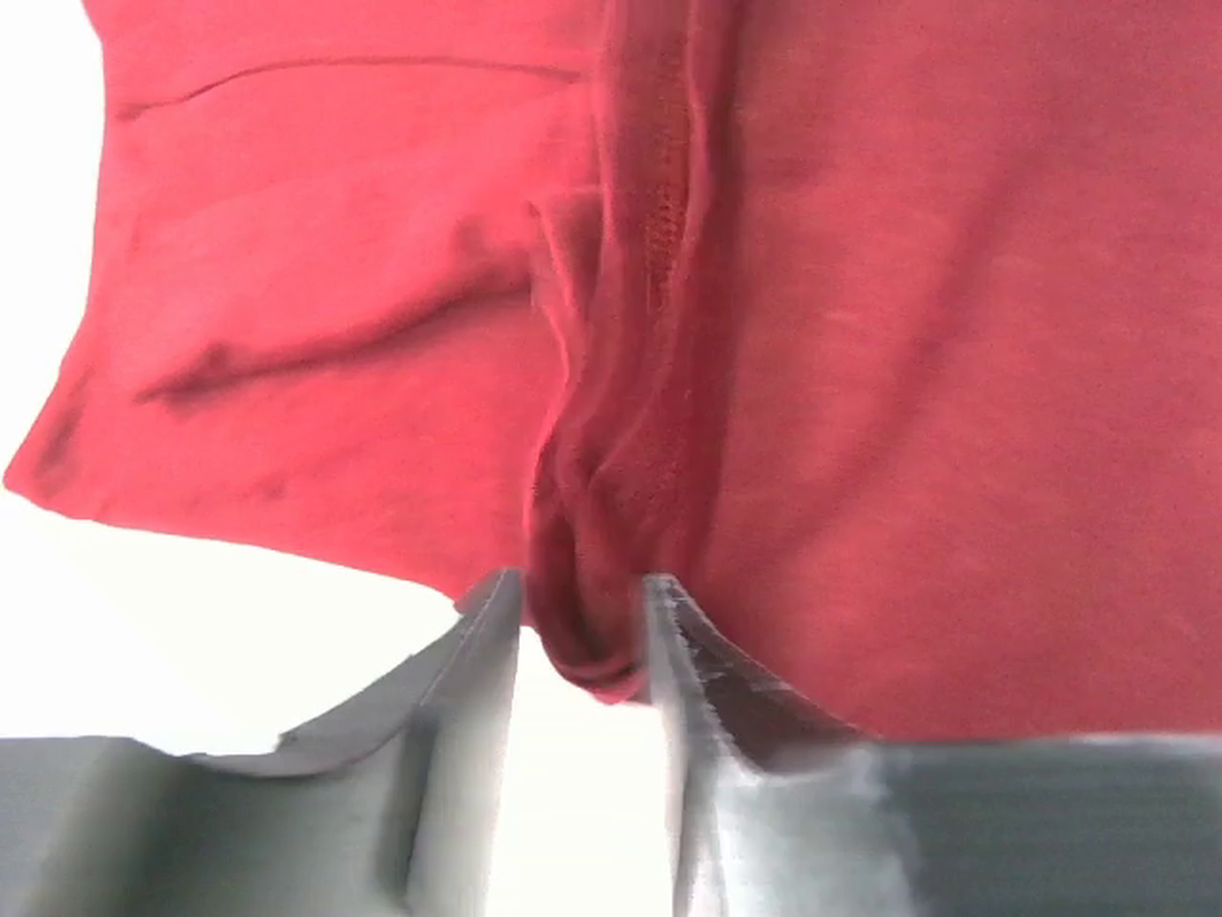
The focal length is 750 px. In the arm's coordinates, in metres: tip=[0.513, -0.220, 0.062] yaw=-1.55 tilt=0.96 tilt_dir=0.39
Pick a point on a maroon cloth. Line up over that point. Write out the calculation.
Maroon cloth: at (804, 306)
Spot straight below the gripper: (621, 578)
Gap right in the image ≈ 0.036 m
Gap up in the image ≈ 0.061 m
Image right, in the arm's axes = (cos(yaw), sin(yaw)) = (cos(-1.55), sin(-1.55)) = (0.021, -1.000)
Image up, in the arm's axes = (-sin(yaw), cos(yaw)) = (1.000, 0.021)
Move = gap right · image right + gap up · image up = 0.036 · (0.021, -1.000) + 0.061 · (1.000, 0.021) = (0.062, -0.035) m
Goal = tip + move = (0.513, -0.220) + (0.062, -0.035) = (0.575, -0.255) m
Length of the move = √(0.062² + (-0.035)²) = 0.071 m
Lined up to begin with (within 0.02 m)? 0.071 ≥ 0.02, so no
